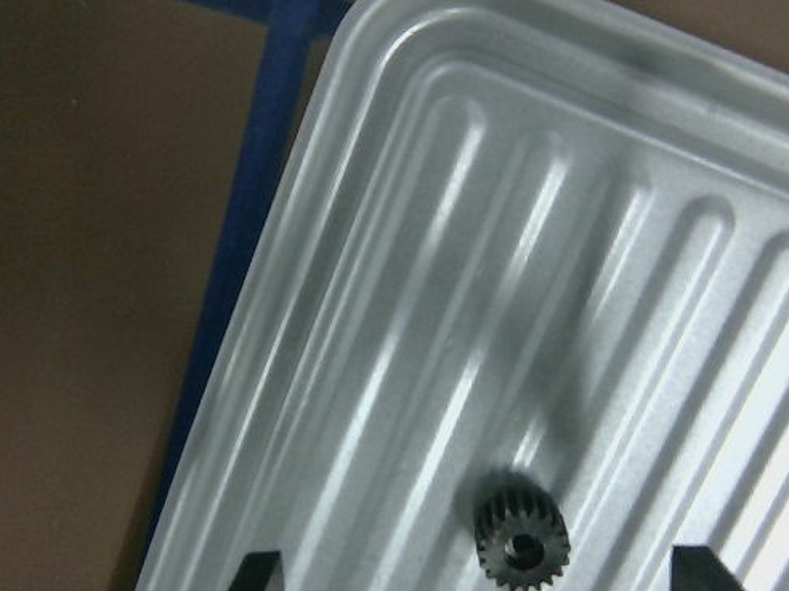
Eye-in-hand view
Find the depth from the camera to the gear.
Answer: The range from the camera to the gear is 6.7 inches.
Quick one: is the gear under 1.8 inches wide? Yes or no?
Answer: Yes
